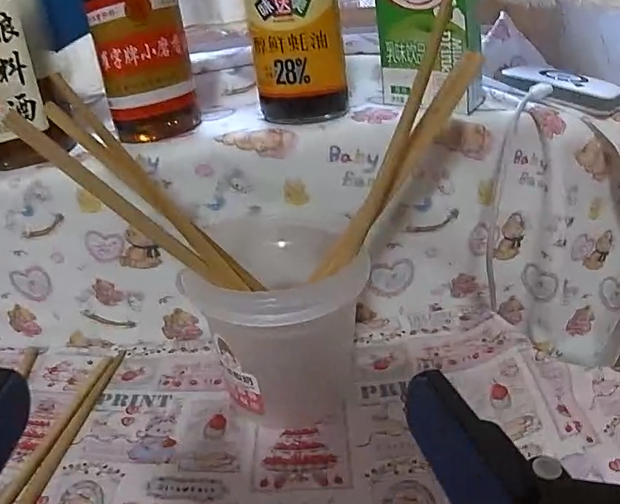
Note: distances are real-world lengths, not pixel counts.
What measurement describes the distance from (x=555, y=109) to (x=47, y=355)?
1.396ft

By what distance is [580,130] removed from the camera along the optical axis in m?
0.265

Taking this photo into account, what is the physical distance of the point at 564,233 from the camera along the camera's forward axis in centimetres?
28.9

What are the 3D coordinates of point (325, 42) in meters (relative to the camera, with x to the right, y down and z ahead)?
(0.014, -0.123, 0.246)

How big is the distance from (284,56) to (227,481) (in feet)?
0.795

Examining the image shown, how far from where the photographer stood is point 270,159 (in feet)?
0.850

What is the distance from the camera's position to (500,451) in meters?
0.076

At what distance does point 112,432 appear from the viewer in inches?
9.54

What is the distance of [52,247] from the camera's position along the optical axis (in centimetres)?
27.1

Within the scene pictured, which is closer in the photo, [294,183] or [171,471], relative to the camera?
[171,471]

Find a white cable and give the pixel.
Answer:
(494, 195)

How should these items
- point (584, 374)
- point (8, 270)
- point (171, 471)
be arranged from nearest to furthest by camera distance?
point (171, 471) < point (584, 374) < point (8, 270)

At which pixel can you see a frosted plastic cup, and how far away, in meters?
(284, 327), 0.198 meters

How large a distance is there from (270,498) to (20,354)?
0.795 feet

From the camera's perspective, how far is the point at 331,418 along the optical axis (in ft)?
0.831

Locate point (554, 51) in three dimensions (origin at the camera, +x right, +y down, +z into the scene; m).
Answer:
(0.234, -0.176, 0.336)

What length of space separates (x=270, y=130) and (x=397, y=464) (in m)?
0.205

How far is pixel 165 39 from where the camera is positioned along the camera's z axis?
0.246m

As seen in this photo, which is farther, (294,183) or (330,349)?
(294,183)
